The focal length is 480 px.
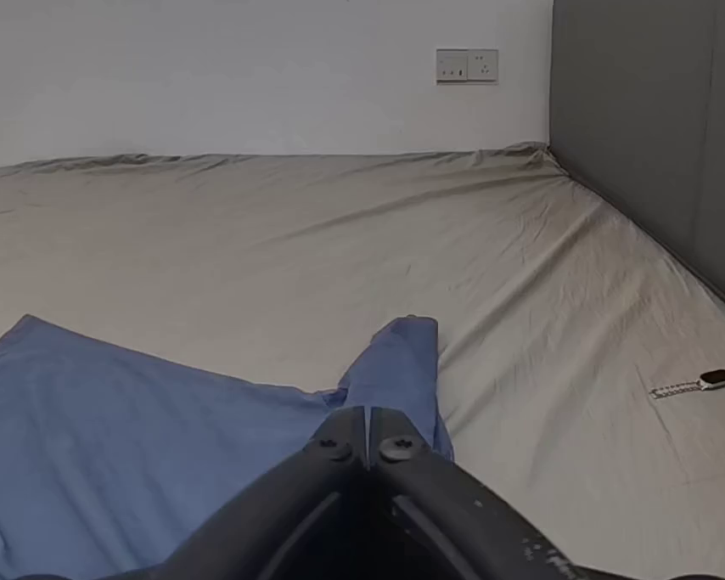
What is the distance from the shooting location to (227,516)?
73mm

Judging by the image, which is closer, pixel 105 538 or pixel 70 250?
pixel 105 538

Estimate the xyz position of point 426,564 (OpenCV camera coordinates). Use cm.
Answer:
(1.0, 4.7, 7.5)

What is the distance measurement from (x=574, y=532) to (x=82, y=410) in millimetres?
479

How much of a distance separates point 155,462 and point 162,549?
0.10 meters

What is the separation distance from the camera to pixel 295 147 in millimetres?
1342

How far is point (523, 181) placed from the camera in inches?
42.51

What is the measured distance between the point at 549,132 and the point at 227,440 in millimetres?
1182

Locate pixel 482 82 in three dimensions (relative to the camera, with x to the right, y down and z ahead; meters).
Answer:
(0.340, -0.574, 1.233)

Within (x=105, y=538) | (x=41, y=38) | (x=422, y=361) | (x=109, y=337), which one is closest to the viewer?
(x=105, y=538)

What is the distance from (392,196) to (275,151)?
511 millimetres

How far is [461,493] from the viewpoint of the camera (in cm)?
8.0

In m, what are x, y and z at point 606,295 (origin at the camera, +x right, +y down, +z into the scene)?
(0.342, 0.017, 0.624)

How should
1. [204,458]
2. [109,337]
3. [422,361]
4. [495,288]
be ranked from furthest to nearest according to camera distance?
[495,288]
[109,337]
[422,361]
[204,458]

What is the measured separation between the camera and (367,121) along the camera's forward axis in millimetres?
1299

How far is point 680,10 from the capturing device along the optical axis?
0.55 meters

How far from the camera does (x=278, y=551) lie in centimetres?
6.9

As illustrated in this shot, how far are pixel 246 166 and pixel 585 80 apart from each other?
0.90m

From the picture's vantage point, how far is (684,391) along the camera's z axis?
0.44 metres

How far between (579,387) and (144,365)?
483 millimetres

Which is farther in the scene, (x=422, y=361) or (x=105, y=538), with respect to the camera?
(x=422, y=361)

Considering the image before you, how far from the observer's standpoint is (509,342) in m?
0.55

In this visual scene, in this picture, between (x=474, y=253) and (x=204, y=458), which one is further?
(x=474, y=253)
